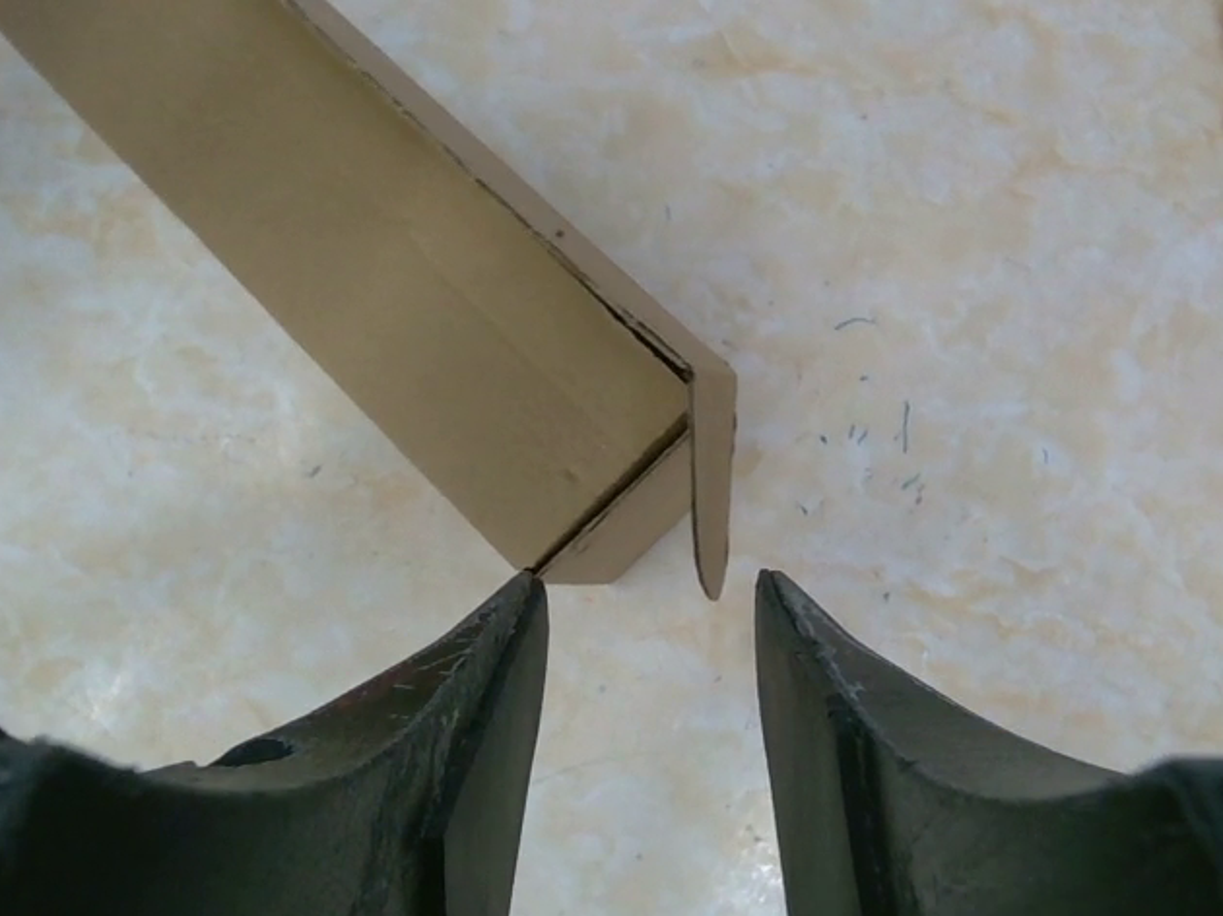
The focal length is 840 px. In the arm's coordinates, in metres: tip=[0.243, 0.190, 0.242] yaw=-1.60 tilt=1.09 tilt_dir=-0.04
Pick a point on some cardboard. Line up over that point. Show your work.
Cardboard: at (503, 350)
Going straight down, the gripper lands at: (647, 632)
Error right in the image ≈ -0.036 m
Error up in the image ≈ 0.060 m
Image right, in the arm's axes = (cos(yaw), sin(yaw)) = (cos(-1.60), sin(-1.60)) = (-0.029, -1.000)
Image up, in the arm's axes = (-sin(yaw), cos(yaw)) = (1.000, -0.029)
Move = error right * image right + error up * image up = -0.036 * (-0.029, -1.000) + 0.060 * (1.000, -0.029) = (0.061, 0.034) m
New position = tip + move = (0.243, 0.190) + (0.061, 0.034) = (0.304, 0.224) m
Length of the move = sqrt(0.061^2 + 0.034^2) = 0.070 m
Lined up already (within 0.02 m)? 0.070 >= 0.02, so no
